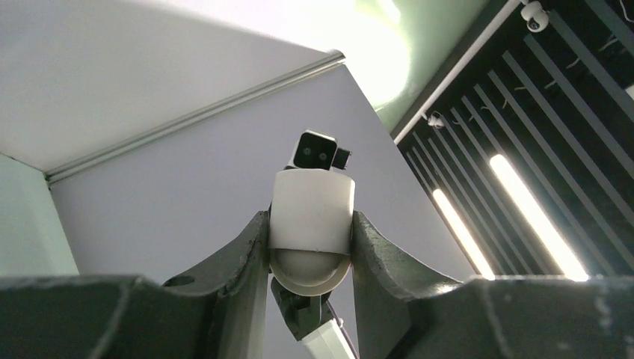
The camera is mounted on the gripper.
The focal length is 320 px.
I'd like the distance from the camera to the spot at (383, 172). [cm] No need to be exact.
Looks like 101 cm.
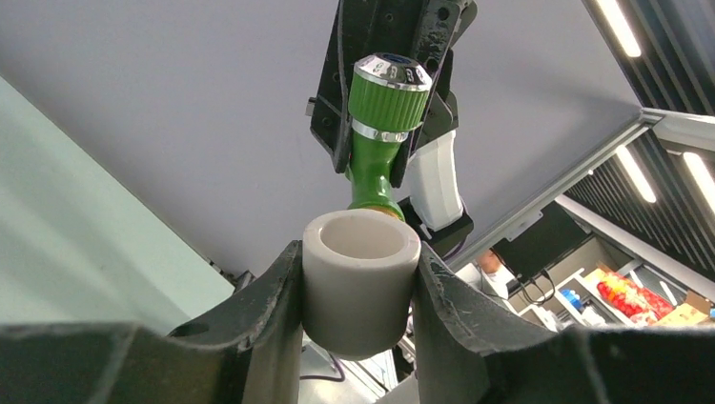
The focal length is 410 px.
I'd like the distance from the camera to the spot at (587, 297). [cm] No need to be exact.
Looks like 429 cm.
